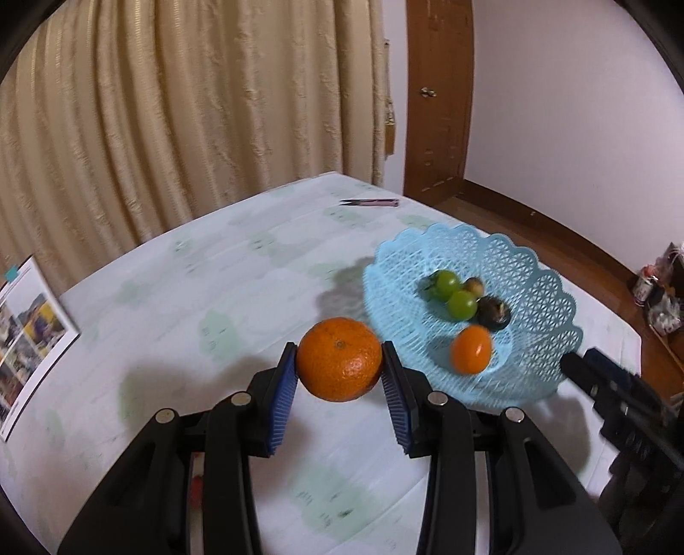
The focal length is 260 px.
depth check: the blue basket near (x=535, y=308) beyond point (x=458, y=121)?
No.

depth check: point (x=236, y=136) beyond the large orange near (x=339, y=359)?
Yes.

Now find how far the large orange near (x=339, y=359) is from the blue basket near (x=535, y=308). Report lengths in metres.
0.243 m.

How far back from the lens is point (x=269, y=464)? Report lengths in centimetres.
15.4 cm.

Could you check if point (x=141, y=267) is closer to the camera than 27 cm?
No.

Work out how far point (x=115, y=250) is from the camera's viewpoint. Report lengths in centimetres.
56.8 cm.

